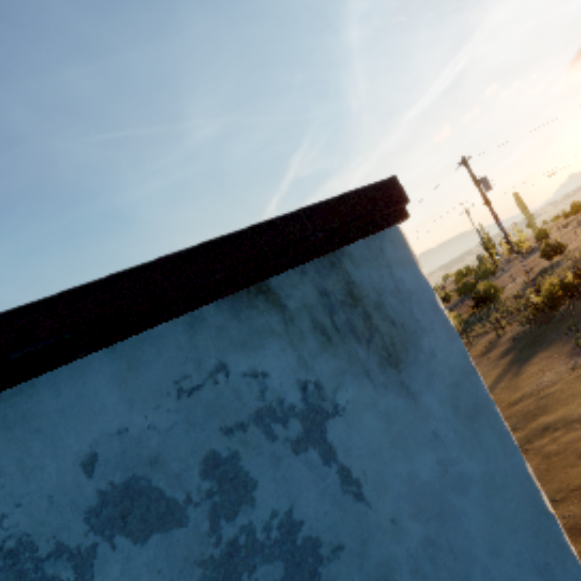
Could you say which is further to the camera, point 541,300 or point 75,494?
point 541,300

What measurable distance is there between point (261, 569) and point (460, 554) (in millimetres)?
1067

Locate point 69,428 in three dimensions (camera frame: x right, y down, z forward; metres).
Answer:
(-0.81, 0.51, 2.78)

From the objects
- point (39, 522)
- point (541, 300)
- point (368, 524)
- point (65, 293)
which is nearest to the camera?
point (39, 522)

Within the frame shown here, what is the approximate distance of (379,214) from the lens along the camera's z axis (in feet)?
12.4

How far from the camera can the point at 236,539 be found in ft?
9.63

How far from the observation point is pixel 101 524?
107 inches

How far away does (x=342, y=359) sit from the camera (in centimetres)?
345

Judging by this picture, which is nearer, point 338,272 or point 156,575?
point 156,575

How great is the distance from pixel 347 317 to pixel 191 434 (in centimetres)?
100

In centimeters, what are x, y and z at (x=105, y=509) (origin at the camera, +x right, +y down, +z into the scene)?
(-66, 80, 275)

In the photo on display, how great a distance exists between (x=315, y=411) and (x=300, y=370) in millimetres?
200

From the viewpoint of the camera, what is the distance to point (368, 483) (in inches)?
130

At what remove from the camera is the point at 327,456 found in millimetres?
3245

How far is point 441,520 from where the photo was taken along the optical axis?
3.42 m

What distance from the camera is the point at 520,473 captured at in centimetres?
376

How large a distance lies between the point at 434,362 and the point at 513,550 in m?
1.03

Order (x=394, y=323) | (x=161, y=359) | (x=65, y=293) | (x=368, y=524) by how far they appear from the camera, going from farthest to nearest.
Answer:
(x=394, y=323) > (x=368, y=524) > (x=161, y=359) > (x=65, y=293)

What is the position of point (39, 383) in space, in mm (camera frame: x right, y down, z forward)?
(-925, 338, 2779)

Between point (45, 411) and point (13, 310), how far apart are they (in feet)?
1.29

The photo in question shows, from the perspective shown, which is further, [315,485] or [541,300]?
[541,300]

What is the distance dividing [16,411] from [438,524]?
1.99 m

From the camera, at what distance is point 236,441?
306cm
